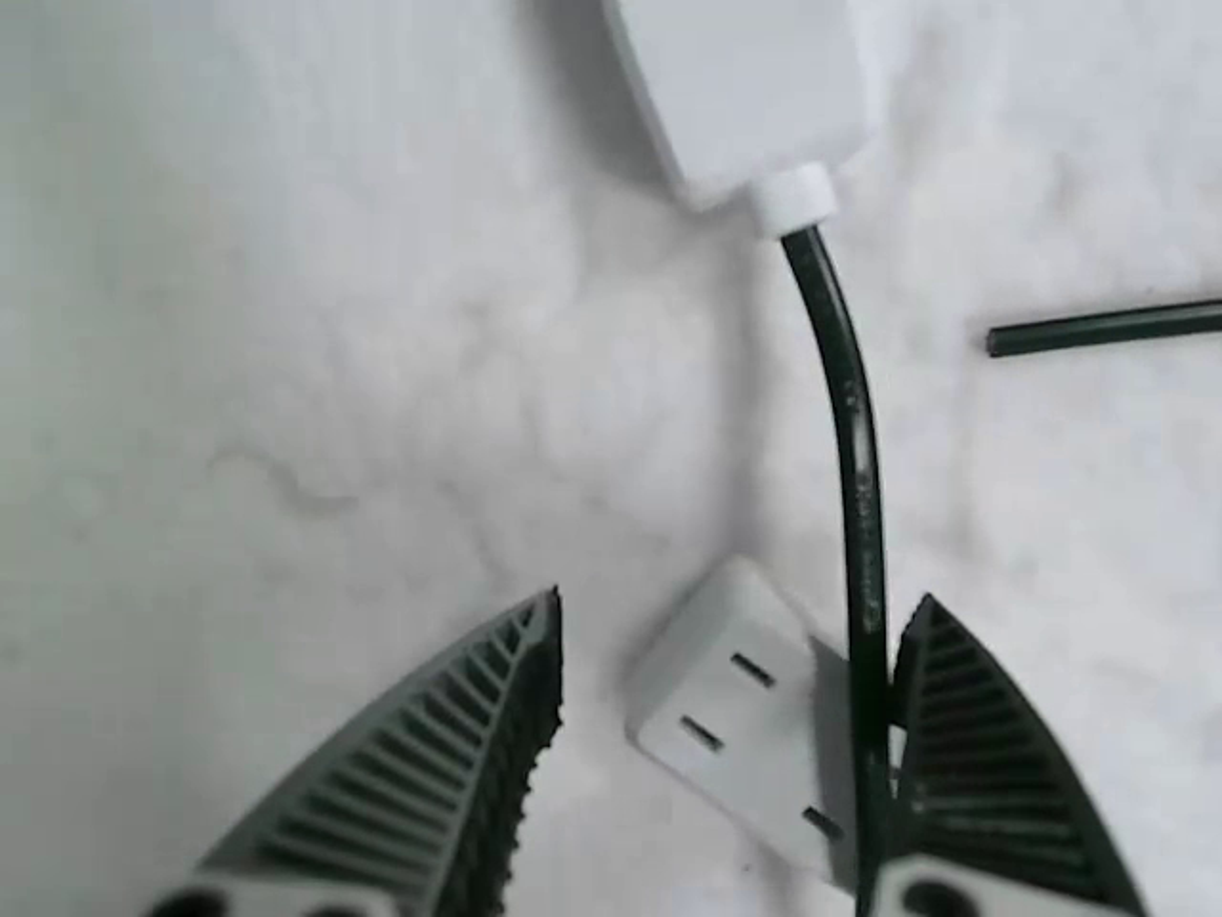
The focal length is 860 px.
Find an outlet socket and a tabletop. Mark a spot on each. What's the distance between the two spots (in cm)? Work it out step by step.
Outlet socket: at (736, 717), depth ≈ 13.5 cm
Tabletop: at (289, 287), depth ≈ 14.3 cm
Offset across the image ≈ 10.0 cm
Depth offset = 14.3 - 13.5 = 0.8 cm
Total distance = √(offset across the image² + depth offset²) = √(10.0² + 0.8²) = 10.0 cm
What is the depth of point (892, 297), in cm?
13.2
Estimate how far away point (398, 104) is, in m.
0.136
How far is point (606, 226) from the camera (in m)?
0.135
